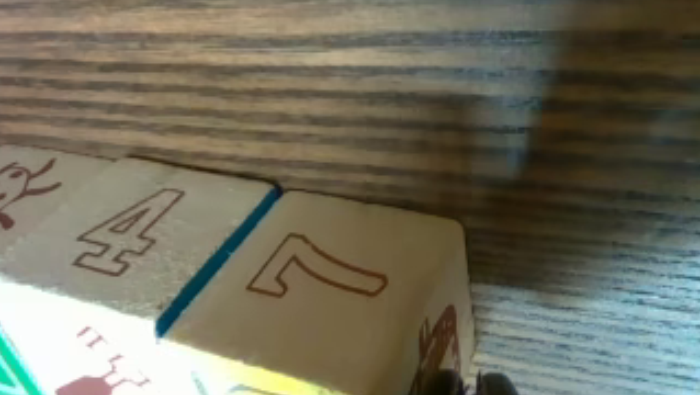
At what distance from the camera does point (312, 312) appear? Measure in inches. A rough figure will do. Estimated at 3 inches.
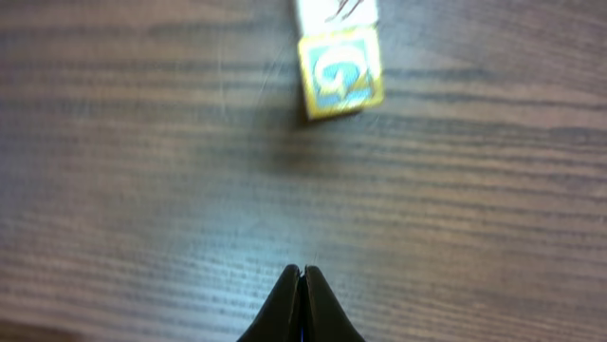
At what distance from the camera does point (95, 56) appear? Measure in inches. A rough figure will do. Estimated at 6 inches.
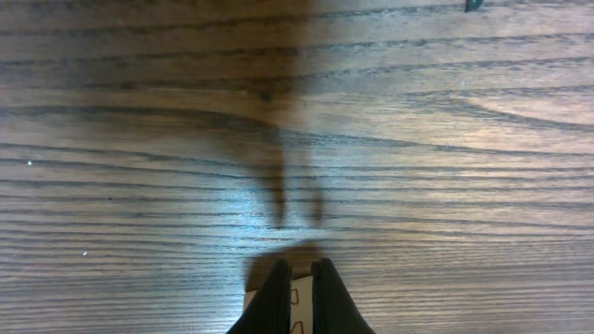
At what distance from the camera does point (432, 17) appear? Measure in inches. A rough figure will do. Estimated at 3 inches.
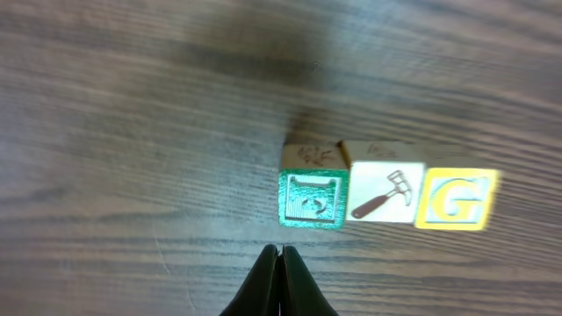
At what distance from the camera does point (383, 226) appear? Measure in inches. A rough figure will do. Estimated at 6 inches.
